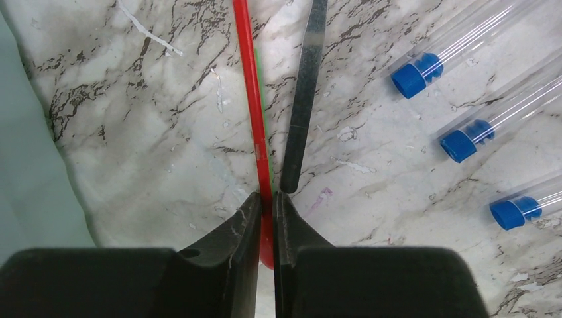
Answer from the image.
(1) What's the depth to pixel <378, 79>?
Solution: 12.5 centimeters
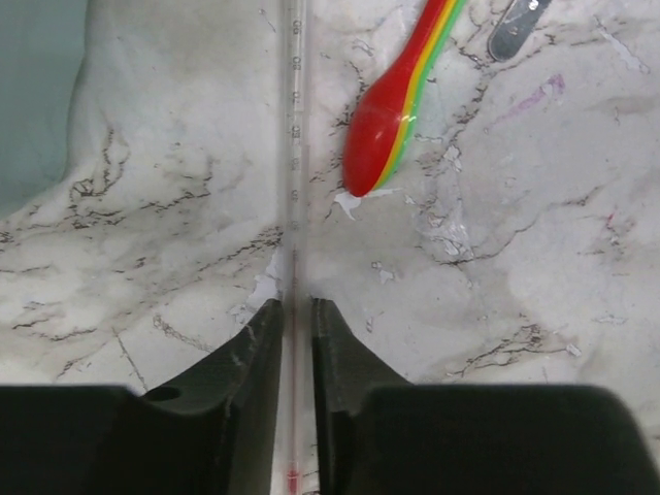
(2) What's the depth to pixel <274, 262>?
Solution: 14.8 centimeters
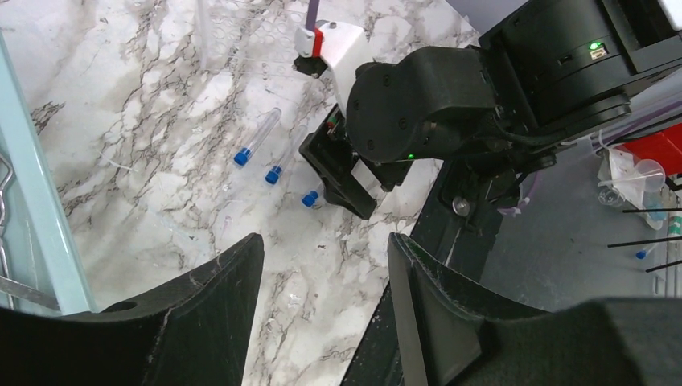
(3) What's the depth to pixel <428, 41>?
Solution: 57.1 centimeters
